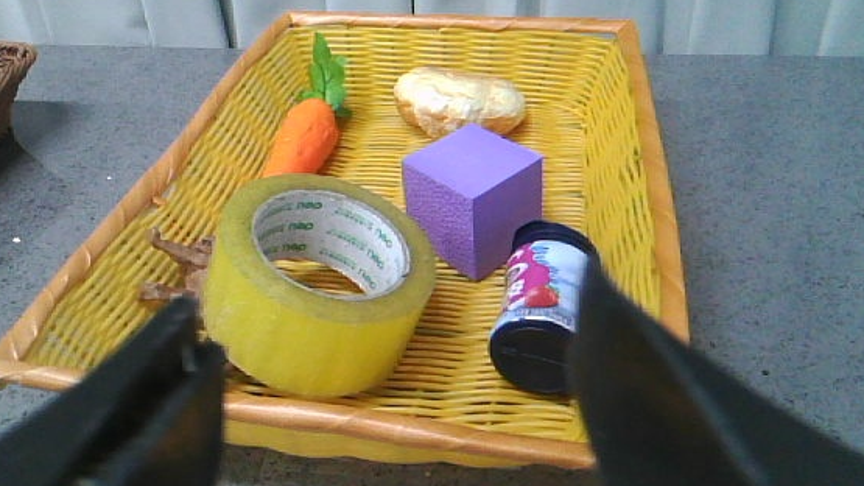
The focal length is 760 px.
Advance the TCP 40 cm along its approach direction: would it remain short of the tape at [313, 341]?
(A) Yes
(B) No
B
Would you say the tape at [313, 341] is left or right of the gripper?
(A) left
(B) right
A
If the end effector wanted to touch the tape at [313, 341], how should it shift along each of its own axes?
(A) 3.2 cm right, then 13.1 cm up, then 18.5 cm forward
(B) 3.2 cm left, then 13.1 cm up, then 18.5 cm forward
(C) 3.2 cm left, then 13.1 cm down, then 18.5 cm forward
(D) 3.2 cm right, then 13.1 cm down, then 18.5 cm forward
C
